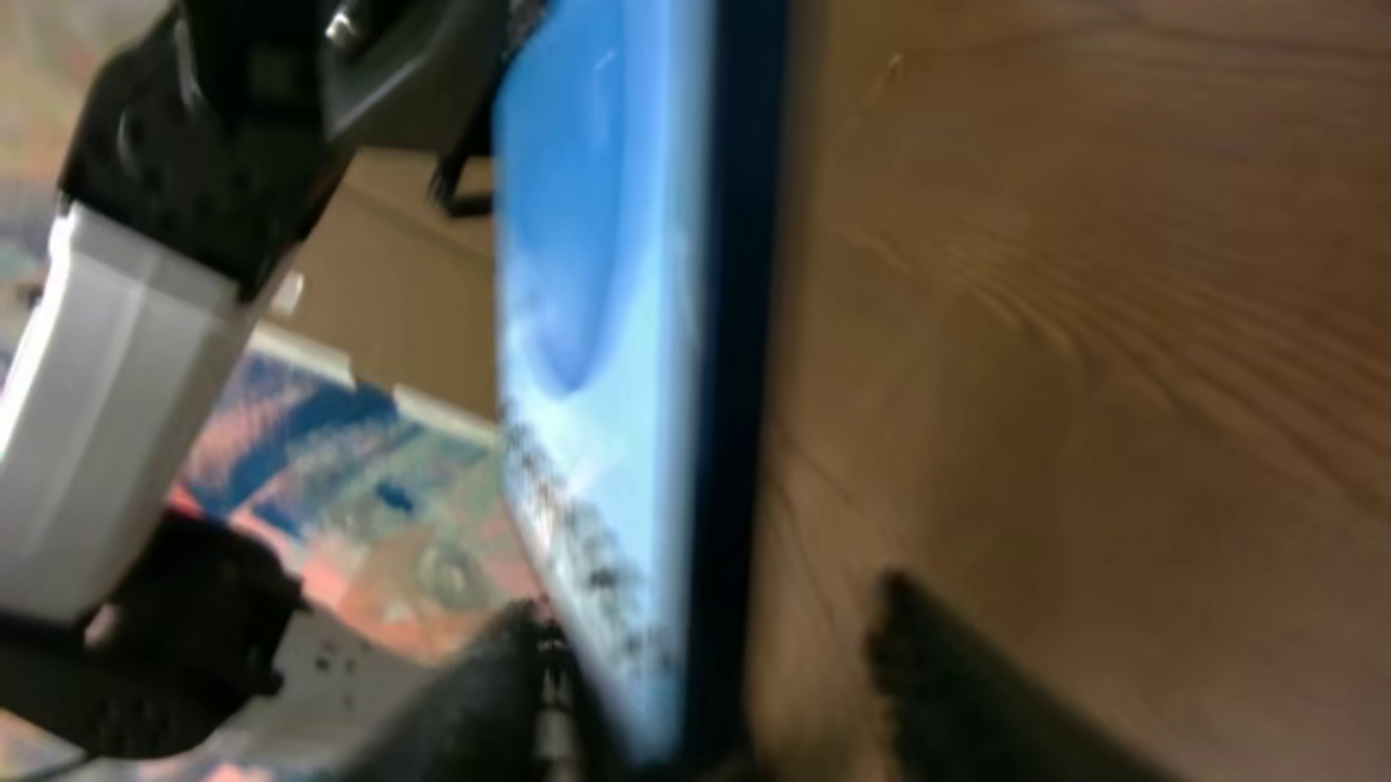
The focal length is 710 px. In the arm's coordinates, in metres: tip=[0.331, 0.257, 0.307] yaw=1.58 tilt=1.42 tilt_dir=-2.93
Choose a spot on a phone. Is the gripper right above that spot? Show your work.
Phone: at (611, 487)
Spot straight below the gripper: (687, 646)
Error right in the picture ~ 0.026 m, ignoring height (the point only appears left of the landing spot because of the viewpoint)
Error up in the picture ~ -0.005 m, ignoring height (the point only appears above the landing spot because of the viewpoint)
Picture right, in the arm's axes = (cos(yaw), sin(yaw)) = (cos(1.58), sin(1.58)) = (-0.009, 1.000)
Picture up, in the arm's axes = (-sin(yaw), cos(yaw)) = (-1.000, -0.009)
Move = error right * picture right + error up * picture up = 0.026 * (-0.009, 1.000) + (-0.005) * (-1.000, -0.009) = (0.005, 0.026) m
New position = tip + move = (0.331, 0.257) + (0.005, 0.026) = (0.336, 0.283) m
Distance to move = sqrt(0.005**2 + 0.026**2) = 0.026 m
Lined up (within 0.02 m)? 0.026 >= 0.02, so no
